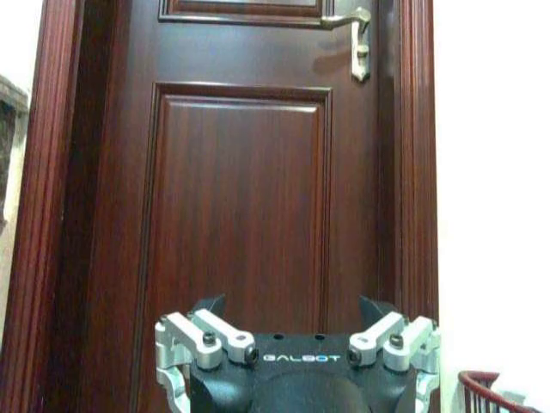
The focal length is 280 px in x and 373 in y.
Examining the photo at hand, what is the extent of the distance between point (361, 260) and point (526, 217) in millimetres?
329

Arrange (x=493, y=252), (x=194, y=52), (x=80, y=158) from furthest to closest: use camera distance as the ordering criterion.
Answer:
(x=194, y=52) → (x=80, y=158) → (x=493, y=252)

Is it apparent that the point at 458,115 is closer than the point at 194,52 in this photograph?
Yes

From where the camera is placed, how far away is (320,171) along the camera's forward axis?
2.223 feet

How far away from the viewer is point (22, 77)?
1.933ft

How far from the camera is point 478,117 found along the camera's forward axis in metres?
0.59

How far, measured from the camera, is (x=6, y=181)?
0.57 m

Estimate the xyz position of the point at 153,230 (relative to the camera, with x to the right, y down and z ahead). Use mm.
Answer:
(-302, 38, 667)

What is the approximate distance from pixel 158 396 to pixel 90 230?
12.85 inches

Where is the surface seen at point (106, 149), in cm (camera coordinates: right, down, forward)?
(-42.5, -10.9, 68.1)

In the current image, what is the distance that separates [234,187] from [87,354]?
0.44 metres

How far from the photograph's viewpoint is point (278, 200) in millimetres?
673

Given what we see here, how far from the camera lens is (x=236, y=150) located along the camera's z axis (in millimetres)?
687

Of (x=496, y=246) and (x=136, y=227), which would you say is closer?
(x=496, y=246)

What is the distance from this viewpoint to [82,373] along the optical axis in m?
0.63

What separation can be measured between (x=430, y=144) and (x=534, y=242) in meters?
0.25

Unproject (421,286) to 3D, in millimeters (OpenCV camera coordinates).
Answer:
(270, 110, 530)

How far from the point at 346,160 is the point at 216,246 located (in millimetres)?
348

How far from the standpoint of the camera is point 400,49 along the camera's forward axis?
59.6 centimetres

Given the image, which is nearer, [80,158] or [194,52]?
[80,158]

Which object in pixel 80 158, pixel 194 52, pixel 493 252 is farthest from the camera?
pixel 194 52

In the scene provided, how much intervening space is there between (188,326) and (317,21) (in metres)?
0.71

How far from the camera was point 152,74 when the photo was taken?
70.6 cm
